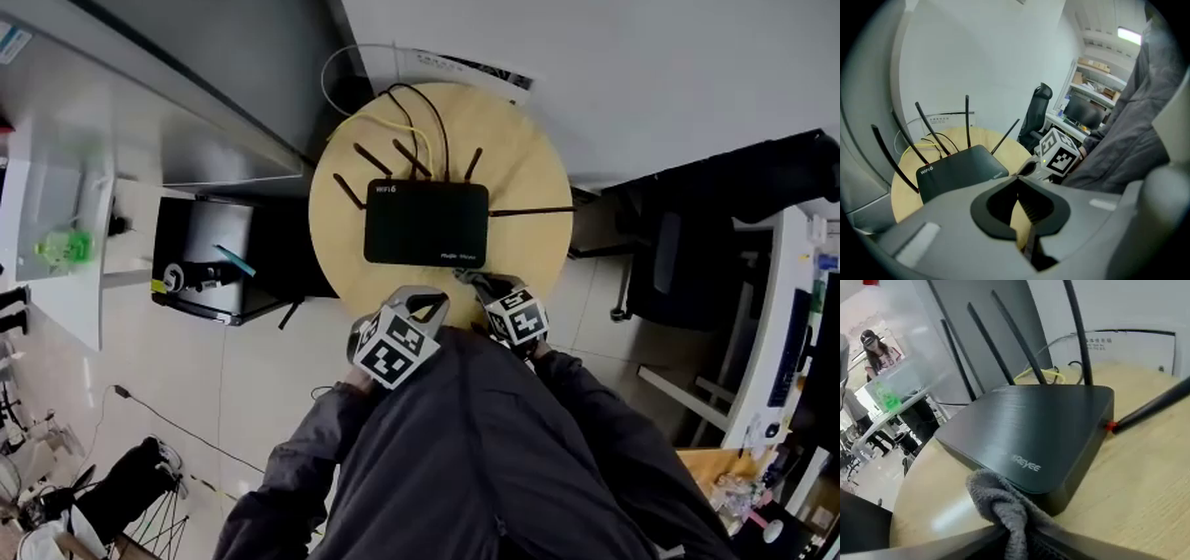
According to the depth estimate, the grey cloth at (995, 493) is 0.101 m from the camera.
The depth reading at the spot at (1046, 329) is 0.516 m.
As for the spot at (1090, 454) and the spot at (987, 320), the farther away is the spot at (987, 320).
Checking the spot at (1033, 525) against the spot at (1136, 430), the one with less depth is the spot at (1033, 525).
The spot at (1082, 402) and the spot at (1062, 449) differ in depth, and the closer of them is the spot at (1062, 449).
